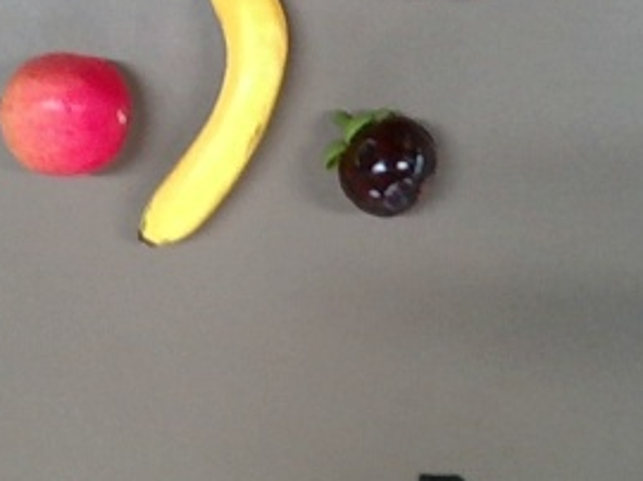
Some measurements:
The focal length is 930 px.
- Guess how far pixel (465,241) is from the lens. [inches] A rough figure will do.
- 24 in
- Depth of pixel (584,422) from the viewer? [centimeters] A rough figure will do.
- 63 cm
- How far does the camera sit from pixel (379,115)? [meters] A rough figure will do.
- 0.56 m
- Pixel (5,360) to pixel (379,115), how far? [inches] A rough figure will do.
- 12 in
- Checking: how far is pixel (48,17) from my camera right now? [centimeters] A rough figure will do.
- 57 cm
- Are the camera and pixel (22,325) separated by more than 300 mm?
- yes
